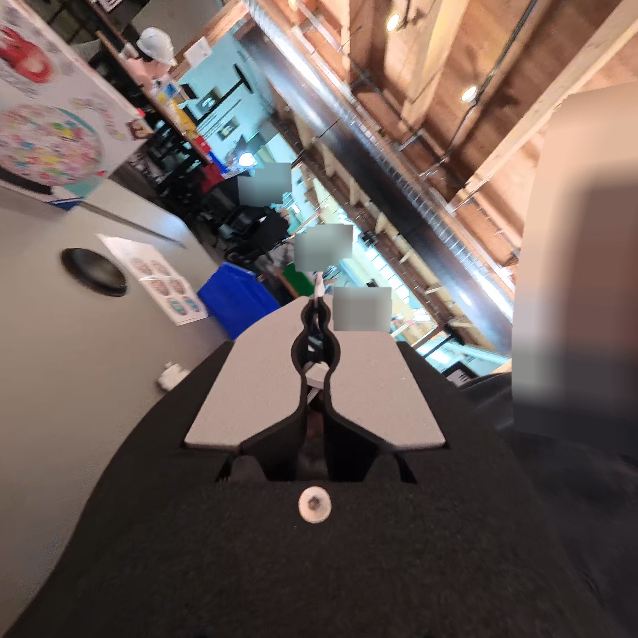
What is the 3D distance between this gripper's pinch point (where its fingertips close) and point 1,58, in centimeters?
42.4

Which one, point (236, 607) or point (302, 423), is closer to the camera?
point (236, 607)

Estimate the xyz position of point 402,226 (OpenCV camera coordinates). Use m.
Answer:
(1.387, -1.530, 4.425)

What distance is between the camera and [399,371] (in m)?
0.083

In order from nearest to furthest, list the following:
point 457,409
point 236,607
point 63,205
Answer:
point 236,607, point 457,409, point 63,205

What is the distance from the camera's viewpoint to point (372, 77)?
4.081m

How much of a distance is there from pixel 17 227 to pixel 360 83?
5238mm

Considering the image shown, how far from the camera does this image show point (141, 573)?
4.1cm

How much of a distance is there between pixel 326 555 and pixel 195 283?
0.721m

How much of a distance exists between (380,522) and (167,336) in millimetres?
468

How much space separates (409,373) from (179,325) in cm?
49.6

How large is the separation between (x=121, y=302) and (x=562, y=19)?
11.019 feet

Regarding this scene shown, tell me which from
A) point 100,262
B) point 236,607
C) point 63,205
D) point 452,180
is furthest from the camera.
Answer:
point 452,180

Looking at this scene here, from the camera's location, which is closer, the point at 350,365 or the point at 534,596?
the point at 534,596

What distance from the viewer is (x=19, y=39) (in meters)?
0.266

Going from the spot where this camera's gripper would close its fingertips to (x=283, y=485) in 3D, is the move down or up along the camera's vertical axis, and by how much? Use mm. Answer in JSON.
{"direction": "down", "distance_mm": 42}

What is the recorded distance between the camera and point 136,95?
222.1 cm

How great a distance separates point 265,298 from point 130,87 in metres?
2.705

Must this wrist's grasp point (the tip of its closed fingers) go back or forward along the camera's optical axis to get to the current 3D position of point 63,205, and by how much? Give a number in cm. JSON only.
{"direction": "forward", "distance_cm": 28.7}

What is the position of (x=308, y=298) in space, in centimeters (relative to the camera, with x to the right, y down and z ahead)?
(-0.5, -0.9, 12.0)

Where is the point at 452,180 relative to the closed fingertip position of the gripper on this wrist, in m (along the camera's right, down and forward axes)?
(1.965, -2.032, 3.806)

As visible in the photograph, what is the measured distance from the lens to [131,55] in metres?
2.132

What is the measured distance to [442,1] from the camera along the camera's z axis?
7.100 ft

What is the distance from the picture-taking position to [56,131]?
13.61 inches

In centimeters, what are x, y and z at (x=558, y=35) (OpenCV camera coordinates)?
(180.5, -214.4, 202.1)

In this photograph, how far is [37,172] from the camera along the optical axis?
37.0cm

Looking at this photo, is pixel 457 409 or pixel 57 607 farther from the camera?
pixel 457 409
